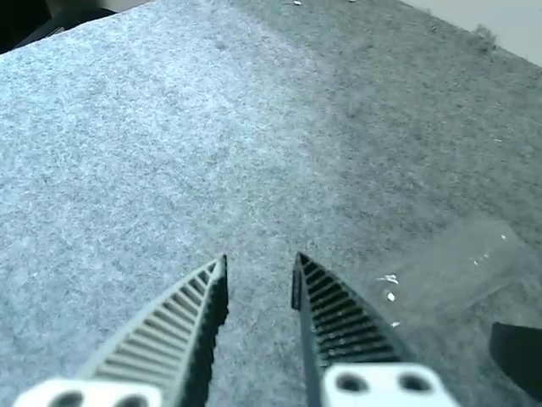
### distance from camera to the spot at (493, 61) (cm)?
38.7 cm.

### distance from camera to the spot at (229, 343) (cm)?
20.9 cm.

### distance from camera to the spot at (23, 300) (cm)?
21.8 cm.

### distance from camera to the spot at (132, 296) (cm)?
22.2 cm.

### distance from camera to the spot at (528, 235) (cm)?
26.1 cm.

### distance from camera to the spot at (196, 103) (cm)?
32.6 cm.

